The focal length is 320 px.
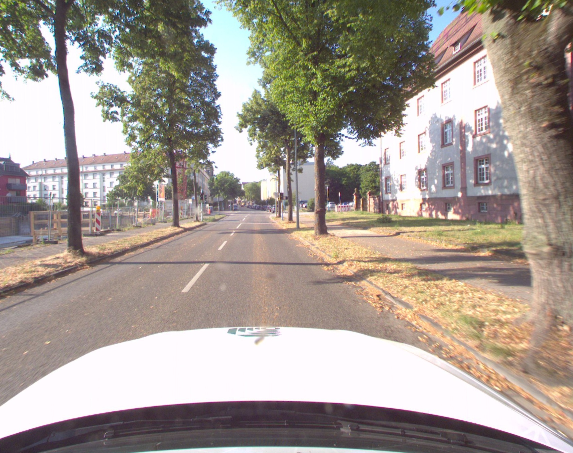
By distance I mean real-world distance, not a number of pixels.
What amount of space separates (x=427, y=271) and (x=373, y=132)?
1166 cm

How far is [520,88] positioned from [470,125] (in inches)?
924

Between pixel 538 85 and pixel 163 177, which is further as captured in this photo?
pixel 163 177

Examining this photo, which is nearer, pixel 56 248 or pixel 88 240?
pixel 56 248

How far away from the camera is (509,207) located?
20.8 metres

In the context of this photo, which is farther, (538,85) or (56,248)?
(56,248)

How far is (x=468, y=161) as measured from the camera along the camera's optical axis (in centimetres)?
2428

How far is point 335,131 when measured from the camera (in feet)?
50.4

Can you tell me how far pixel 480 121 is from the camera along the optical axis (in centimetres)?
2313

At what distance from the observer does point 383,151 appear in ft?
127

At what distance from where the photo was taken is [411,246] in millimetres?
11330

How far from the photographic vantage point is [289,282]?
6699 mm

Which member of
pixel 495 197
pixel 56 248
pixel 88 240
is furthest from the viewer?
pixel 495 197

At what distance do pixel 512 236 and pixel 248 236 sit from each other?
10.6 metres

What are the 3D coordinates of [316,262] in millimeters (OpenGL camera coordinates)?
(744, -960, -8978)

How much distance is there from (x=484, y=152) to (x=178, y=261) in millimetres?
21691

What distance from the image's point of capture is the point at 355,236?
594 inches

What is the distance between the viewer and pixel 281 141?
2920 centimetres

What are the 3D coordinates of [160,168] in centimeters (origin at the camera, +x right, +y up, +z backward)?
(-810, 362, -1958)

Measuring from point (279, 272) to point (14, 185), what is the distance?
271 ft

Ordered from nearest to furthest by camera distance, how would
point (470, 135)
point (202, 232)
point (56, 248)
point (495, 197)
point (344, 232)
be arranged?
point (56, 248), point (344, 232), point (202, 232), point (495, 197), point (470, 135)

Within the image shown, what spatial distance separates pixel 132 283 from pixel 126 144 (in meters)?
17.3

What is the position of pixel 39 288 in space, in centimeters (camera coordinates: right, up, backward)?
(-511, -128, -620)
